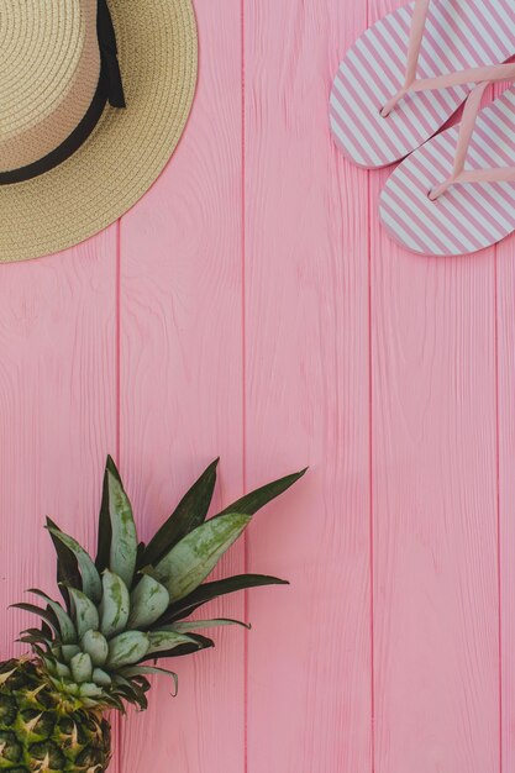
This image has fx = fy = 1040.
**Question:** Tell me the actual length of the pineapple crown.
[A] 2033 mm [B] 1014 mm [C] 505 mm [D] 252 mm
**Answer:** [D] 252 mm

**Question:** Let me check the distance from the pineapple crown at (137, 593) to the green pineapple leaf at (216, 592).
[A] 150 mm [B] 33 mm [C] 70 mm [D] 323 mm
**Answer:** [C] 70 mm

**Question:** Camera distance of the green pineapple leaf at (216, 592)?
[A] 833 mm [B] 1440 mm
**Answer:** [A] 833 mm

